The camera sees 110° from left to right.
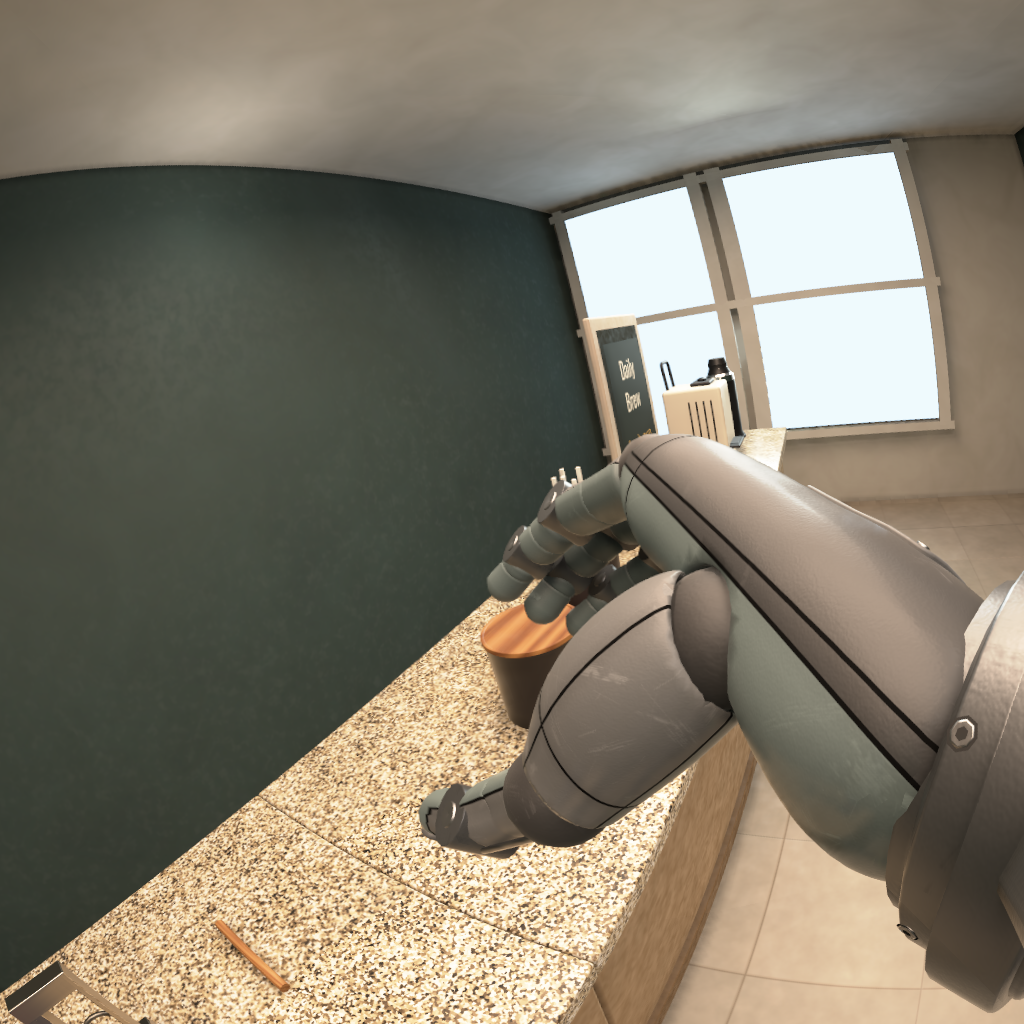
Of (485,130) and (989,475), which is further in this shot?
(989,475)

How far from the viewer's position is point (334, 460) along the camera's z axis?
2206 millimetres

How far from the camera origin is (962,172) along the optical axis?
87.24 inches

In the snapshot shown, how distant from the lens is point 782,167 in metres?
2.859

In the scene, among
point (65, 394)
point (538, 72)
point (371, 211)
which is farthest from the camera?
point (371, 211)

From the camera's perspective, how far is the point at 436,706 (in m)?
1.059

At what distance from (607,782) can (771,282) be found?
4031mm

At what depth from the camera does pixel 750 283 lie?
10.941 feet

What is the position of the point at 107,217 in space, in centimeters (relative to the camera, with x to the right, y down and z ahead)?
(-142.6, -103.8, 128.6)

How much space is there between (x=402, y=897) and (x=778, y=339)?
3912 mm

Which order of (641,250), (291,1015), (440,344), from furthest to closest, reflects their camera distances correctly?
(641,250) > (440,344) > (291,1015)

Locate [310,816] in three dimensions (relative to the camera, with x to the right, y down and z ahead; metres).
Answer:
(-0.356, 0.538, 0.787)

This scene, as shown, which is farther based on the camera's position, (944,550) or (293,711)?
(944,550)

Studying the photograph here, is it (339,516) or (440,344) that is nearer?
(339,516)

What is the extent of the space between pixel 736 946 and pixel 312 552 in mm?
2066

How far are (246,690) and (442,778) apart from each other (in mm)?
1309

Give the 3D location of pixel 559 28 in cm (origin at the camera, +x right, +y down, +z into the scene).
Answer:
(16.4, -167.3, 129.7)

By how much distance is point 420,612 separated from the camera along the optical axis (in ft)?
8.564

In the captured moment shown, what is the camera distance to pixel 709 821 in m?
1.088

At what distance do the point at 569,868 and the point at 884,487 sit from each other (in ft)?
13.180

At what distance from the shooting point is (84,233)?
48.20 inches

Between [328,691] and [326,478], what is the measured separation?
91.5 centimetres

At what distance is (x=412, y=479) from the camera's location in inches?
102.65
